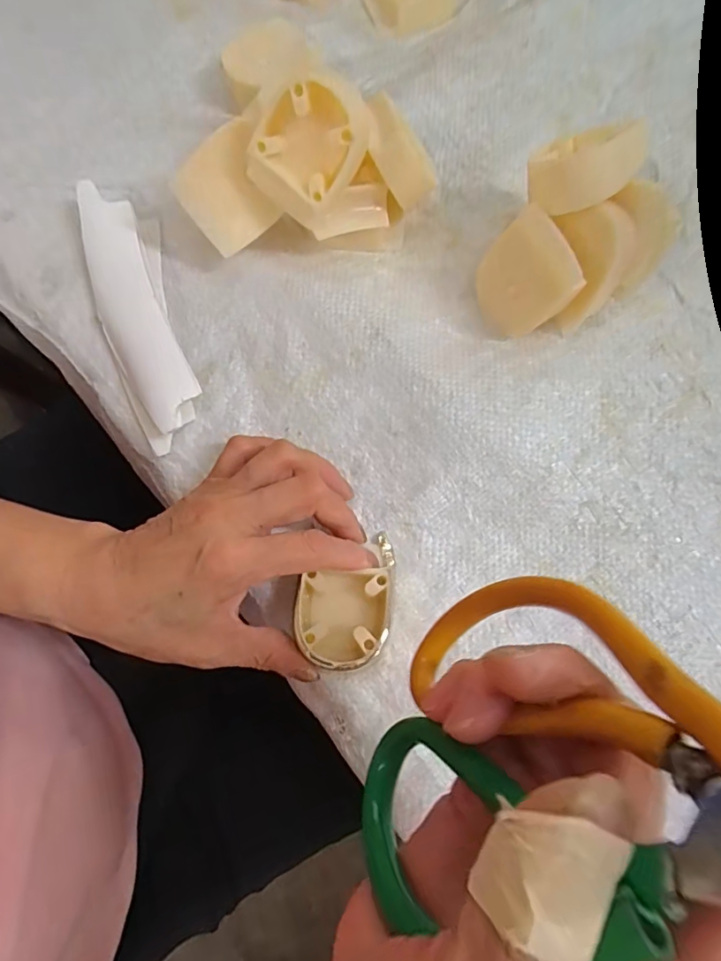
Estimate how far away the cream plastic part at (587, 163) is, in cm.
23.7
